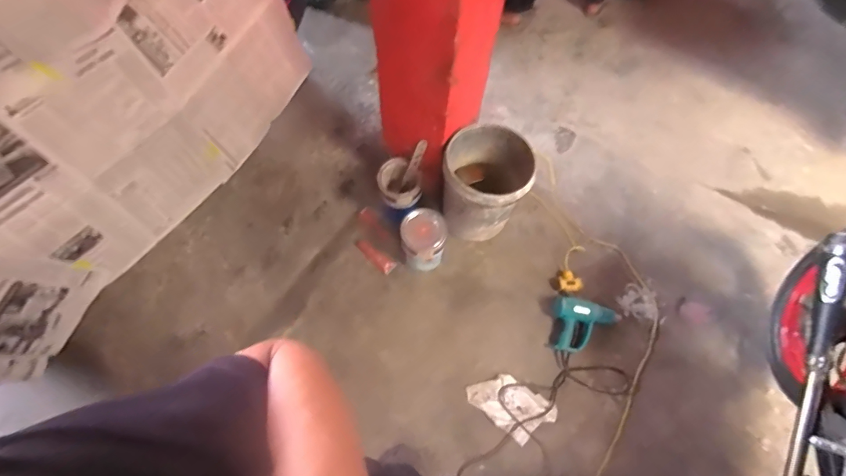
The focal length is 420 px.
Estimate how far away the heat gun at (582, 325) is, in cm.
148.0
